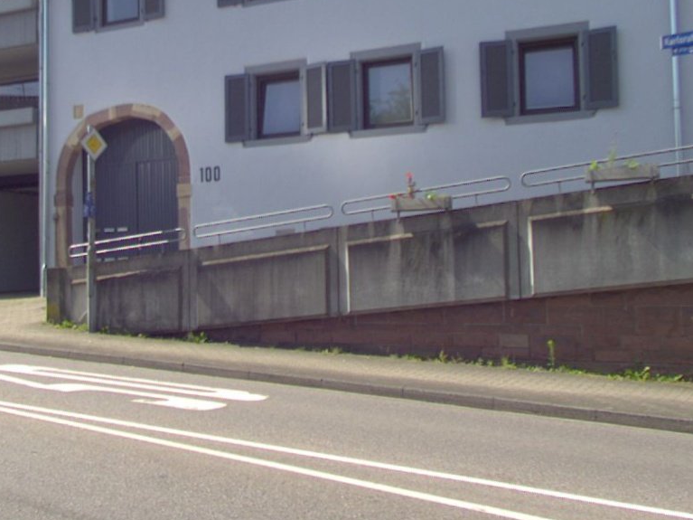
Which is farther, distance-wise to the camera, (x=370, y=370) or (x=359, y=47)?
(x=359, y=47)

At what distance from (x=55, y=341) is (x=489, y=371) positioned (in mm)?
6524

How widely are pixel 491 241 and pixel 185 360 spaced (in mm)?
4327

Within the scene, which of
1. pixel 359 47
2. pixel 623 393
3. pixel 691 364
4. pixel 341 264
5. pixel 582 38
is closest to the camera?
pixel 623 393

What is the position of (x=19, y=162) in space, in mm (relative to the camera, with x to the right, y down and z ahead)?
(-7548, -2177, 19948)

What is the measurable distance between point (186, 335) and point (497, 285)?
15.7ft

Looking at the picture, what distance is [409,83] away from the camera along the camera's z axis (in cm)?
1717

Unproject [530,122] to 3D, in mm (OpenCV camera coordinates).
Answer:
(3126, -2312, 16168)

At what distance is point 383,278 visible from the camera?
41.6 ft

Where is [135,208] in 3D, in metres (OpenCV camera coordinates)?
(-4.67, -1.10, 19.47)

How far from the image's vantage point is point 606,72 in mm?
15759

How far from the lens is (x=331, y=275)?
511 inches

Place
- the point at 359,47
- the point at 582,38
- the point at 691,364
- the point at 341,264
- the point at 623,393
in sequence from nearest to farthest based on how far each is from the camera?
the point at 623,393 → the point at 691,364 → the point at 341,264 → the point at 582,38 → the point at 359,47

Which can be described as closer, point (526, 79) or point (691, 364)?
point (691, 364)

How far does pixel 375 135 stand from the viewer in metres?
17.0

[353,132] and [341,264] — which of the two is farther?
[353,132]

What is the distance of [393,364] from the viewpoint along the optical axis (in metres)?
12.4

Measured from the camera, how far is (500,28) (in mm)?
16406

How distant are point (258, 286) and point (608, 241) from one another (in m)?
4.86

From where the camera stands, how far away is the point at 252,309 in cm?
1340

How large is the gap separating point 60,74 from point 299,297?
31.9 feet

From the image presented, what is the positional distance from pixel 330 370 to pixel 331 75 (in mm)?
7509

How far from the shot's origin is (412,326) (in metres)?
12.7
